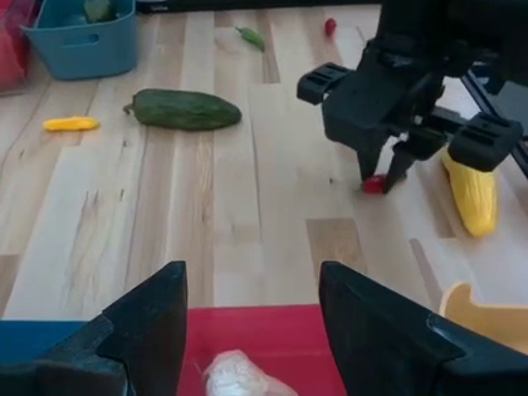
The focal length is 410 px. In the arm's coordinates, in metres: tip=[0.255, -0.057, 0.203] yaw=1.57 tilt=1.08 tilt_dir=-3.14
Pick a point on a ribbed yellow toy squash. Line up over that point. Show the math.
Ribbed yellow toy squash: at (473, 187)
Where the gripper would land: below the image
Offset right in the image ≈ 0.219 m
Offset up in the image ≈ 0.202 m
Image right, in the arm's axes = (cos(yaw), sin(yaw)) = (cos(1.57), sin(1.57)) = (0.001, 1.000)
Image up, in the arm's axes = (-sin(yaw), cos(yaw)) = (-1.000, 0.001)
Move = offset right · image right + offset up · image up = 0.219 · (0.001, 1.000) + 0.202 · (-1.000, 0.001) = (-0.202, 0.219) m
New position = tip + move = (0.255, -0.057) + (-0.202, 0.219) = (0.053, 0.162) m
Length of the move = √((-0.202)² + 0.219²) = 0.298 m
Already lined up (within 0.02 m)? 0.298 ≥ 0.02, so no
